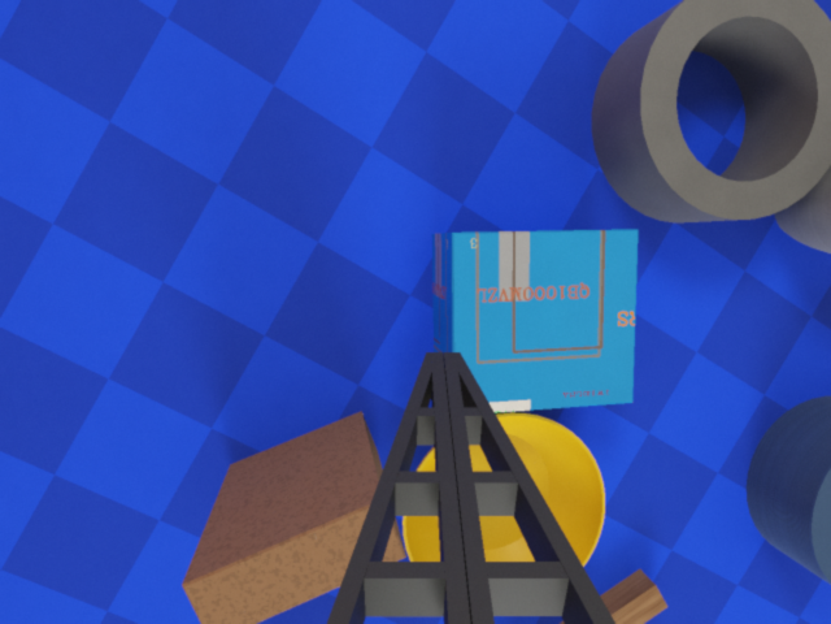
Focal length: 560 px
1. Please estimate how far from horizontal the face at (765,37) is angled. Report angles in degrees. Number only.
90
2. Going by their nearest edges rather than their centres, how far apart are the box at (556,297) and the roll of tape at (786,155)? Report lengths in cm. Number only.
2.5
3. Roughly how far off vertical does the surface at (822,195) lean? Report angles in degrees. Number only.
4
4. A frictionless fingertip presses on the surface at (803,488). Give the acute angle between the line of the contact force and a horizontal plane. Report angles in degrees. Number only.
0
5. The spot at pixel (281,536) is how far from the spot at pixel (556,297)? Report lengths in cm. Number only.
15.8
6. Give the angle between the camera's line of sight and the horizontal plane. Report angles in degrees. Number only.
78
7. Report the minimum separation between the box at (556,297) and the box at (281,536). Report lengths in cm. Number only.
4.1
